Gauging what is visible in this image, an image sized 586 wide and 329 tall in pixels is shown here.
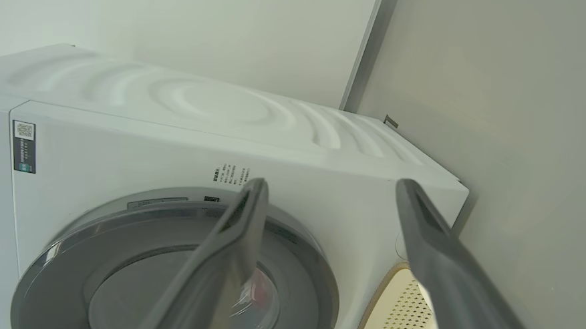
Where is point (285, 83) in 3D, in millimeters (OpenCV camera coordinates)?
(-23, -255, 1053)

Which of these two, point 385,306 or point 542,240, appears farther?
point 385,306

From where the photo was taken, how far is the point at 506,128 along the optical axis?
53.6cm

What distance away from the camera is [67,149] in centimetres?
43.8

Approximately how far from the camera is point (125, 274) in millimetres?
490

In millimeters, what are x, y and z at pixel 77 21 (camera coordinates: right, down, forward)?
(-569, -379, 920)

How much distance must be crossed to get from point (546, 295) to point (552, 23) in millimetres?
412

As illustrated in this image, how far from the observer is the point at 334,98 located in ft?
3.576

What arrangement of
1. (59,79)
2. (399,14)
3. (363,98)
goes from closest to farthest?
(59,79) → (399,14) → (363,98)

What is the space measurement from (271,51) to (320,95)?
0.662 feet

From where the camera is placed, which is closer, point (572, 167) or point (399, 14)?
point (572, 167)

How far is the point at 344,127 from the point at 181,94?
1.169ft

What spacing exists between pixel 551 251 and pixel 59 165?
2.216ft

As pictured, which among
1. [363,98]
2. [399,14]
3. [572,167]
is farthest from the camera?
[363,98]

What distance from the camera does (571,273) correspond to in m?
0.386

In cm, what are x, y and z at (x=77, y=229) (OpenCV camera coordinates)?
(-28.0, 8.5, 43.9)

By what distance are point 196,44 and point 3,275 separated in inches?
28.27

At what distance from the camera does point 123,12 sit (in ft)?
3.029

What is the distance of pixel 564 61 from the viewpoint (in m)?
0.452

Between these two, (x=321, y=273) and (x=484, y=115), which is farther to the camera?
(x=484, y=115)

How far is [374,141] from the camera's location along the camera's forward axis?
711mm

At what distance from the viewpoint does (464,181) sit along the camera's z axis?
609mm

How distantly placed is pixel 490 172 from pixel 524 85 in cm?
15.4
